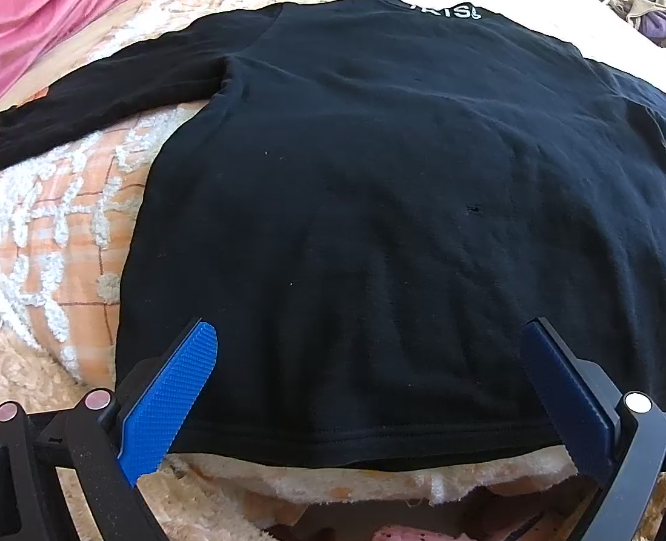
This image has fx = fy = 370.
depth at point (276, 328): 6.9 inches
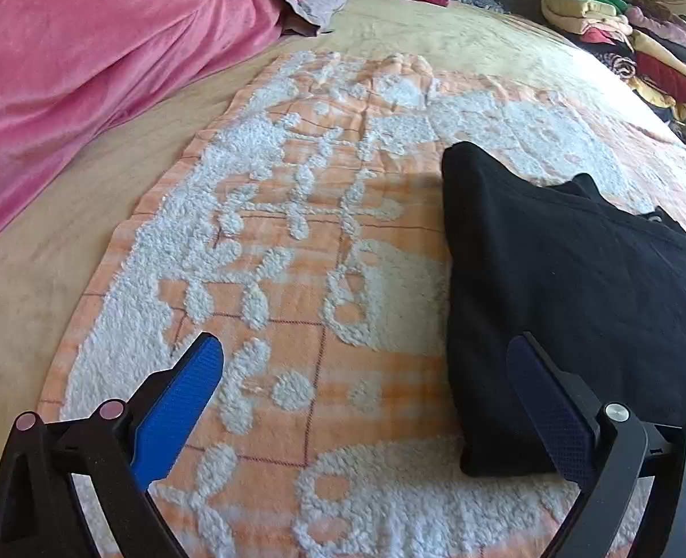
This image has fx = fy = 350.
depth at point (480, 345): 6.2 inches
